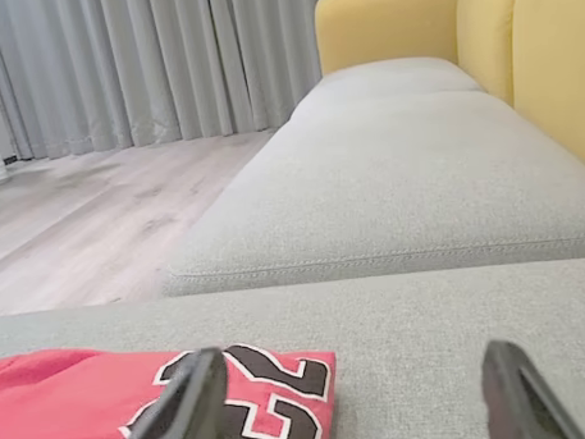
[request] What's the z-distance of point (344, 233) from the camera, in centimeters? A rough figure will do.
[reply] 68
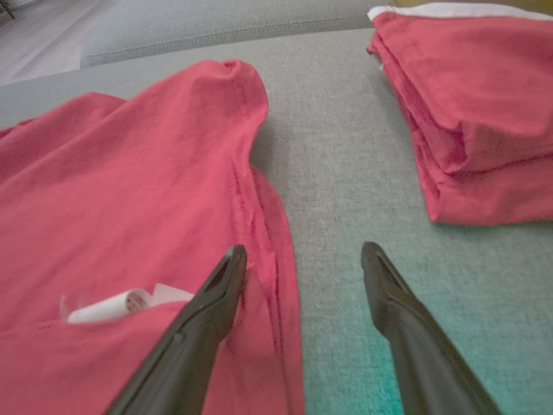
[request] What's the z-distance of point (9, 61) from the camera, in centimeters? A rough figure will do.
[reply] 165
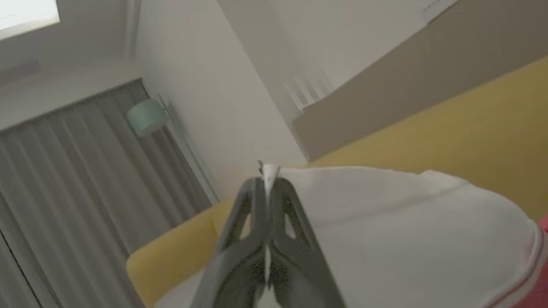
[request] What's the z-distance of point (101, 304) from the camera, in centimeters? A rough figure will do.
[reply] 302
